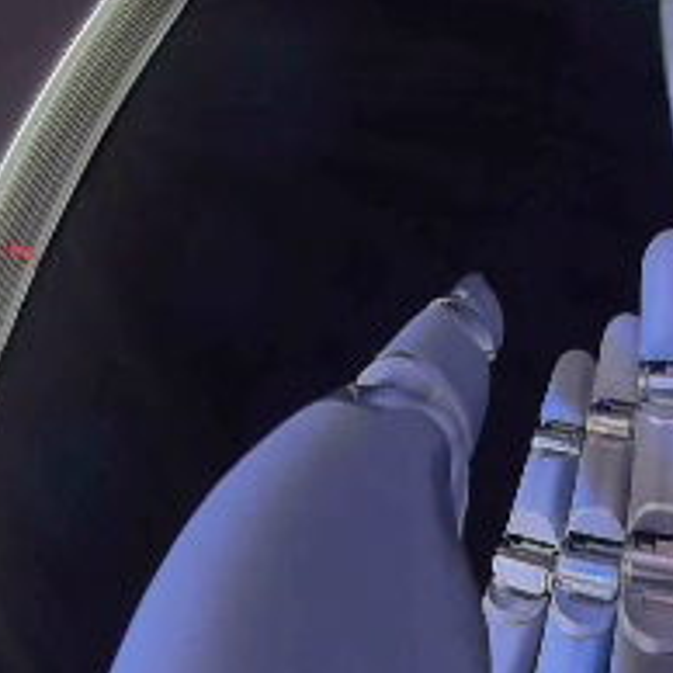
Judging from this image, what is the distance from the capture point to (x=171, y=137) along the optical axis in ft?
3.733

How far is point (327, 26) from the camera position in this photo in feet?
3.432

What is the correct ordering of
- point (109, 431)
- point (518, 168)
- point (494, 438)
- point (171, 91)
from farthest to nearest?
1. point (171, 91)
2. point (109, 431)
3. point (518, 168)
4. point (494, 438)

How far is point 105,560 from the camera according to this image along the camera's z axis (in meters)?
0.780

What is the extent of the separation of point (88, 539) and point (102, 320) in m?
0.377

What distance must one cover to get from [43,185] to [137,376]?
69.3 cm

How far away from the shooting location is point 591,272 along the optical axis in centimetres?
60.4

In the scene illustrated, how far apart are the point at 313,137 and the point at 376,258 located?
28.9 centimetres

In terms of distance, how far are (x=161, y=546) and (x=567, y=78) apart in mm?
945

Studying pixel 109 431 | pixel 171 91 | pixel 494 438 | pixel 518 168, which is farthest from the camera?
pixel 171 91

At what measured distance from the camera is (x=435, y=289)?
2.259ft

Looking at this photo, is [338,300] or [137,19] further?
[137,19]

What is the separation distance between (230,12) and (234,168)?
0.561m

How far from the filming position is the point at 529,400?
57.7cm

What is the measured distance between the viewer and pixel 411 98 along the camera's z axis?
85.1 centimetres

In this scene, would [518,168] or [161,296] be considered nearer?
[518,168]

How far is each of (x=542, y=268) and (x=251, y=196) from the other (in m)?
0.557

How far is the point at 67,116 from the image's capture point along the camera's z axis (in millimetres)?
1253

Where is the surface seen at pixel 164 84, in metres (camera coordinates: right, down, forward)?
(-0.491, -0.572, 1.265)

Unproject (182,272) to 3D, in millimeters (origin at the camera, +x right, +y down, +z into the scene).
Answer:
(-306, -108, 931)

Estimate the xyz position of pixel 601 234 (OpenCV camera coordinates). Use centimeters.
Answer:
(37.7, -13.5, 61.7)

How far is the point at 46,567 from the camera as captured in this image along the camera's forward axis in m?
0.840

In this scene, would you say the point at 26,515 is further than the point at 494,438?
Yes
